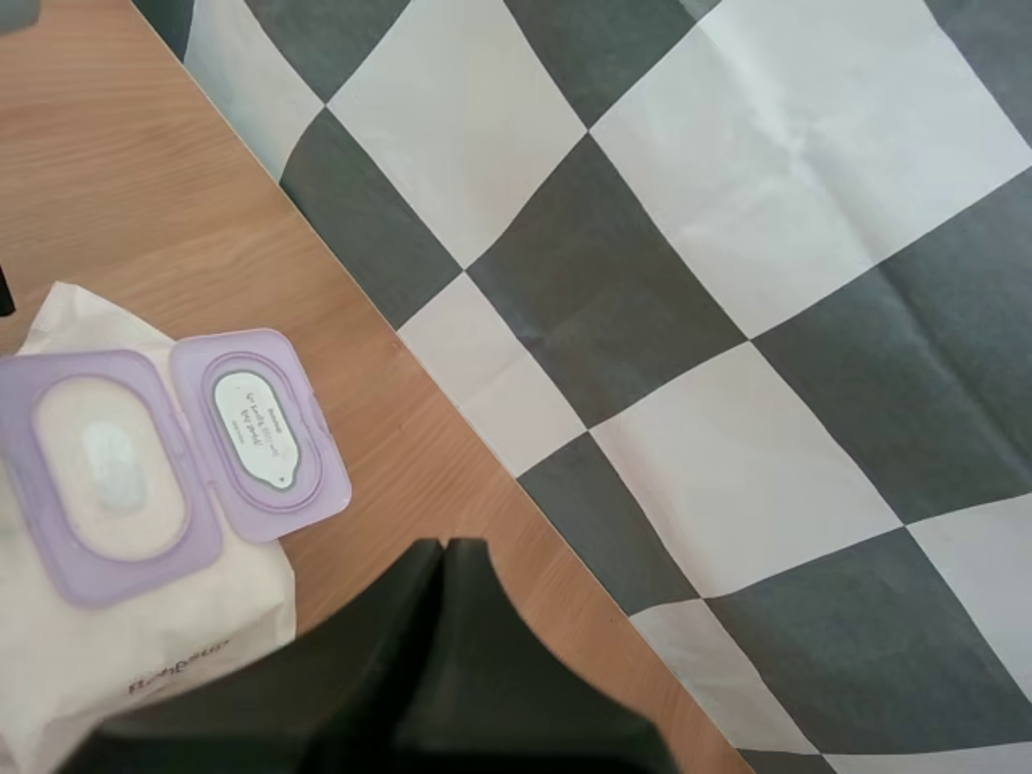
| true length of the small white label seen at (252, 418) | 3 in |
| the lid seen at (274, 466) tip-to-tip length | 4 in |
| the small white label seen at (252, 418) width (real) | 1 in |
